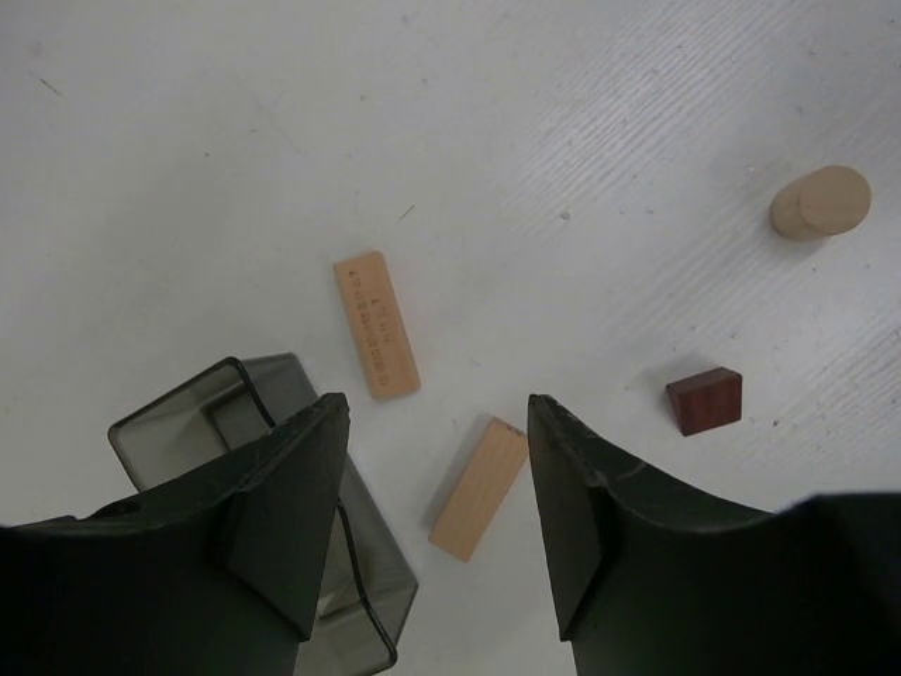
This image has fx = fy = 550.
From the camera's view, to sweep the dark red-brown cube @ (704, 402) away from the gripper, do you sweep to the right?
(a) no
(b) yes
b

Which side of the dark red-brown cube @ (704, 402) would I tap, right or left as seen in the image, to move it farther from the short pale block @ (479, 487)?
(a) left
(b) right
a

